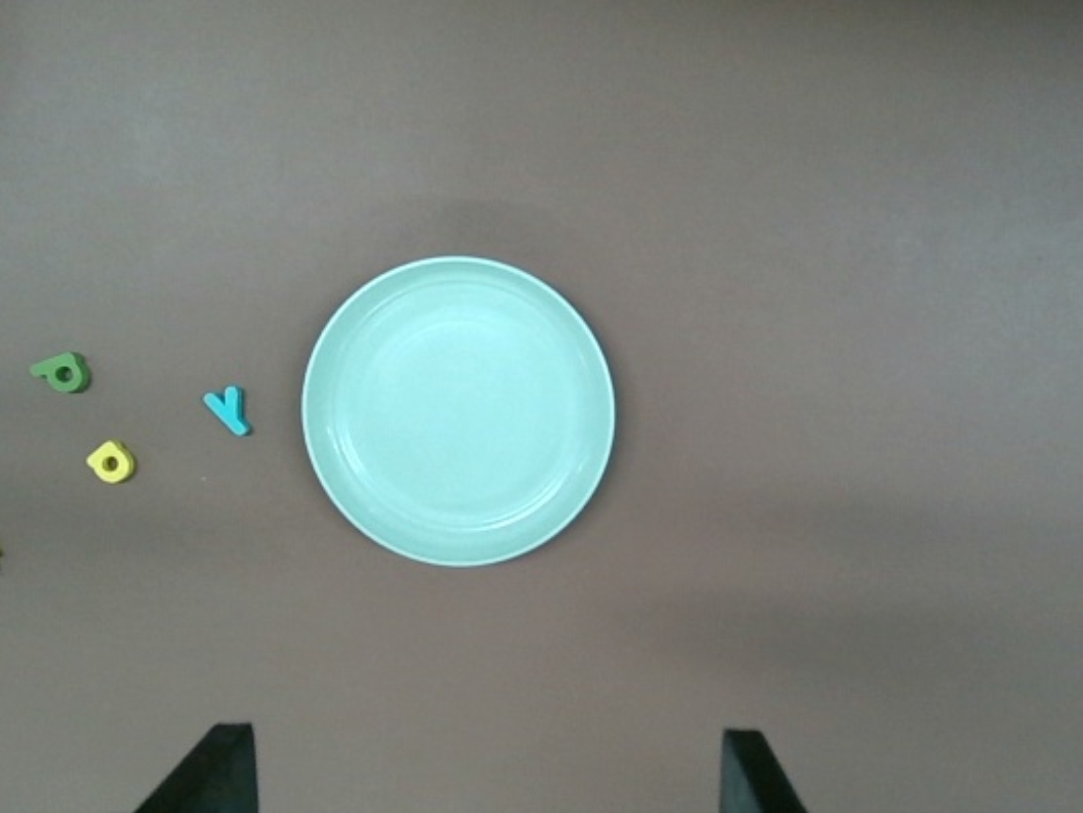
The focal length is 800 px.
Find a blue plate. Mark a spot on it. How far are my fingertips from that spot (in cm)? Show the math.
Where the fingertips would meet: at (495, 746), depth ≈ 16.4 cm
Blue plate: at (457, 398), depth ≈ 52.1 cm
Ahead = object depth − fingertip depth = 52.1 − 16.4 = 35.7 cm
Right of the fingertips ≈ -4.8 cm
Down from the fingertips ≈ -9.9 cm
Distance = √(ahead² + right² + down²) = √(35.7² + (-4.8)² + (-9.9)²) = 37.4 cm
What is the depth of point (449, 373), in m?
0.517
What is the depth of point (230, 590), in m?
0.557
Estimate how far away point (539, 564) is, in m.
0.549
